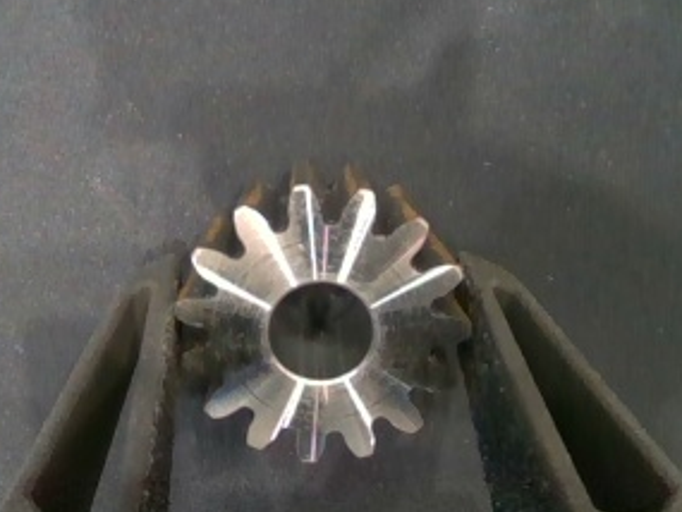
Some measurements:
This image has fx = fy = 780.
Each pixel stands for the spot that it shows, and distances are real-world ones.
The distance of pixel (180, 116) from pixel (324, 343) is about 0.04 m.
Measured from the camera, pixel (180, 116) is 0.13 m away.
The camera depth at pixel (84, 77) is 0.12 m.
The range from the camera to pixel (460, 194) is 0.13 m.
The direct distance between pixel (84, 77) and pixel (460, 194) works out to 0.06 m.
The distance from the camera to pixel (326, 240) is 0.11 m.
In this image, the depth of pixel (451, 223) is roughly 0.13 m.
